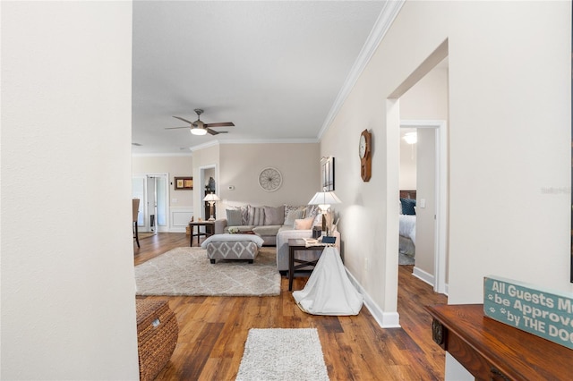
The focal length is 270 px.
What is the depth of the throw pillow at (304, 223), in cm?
500.4
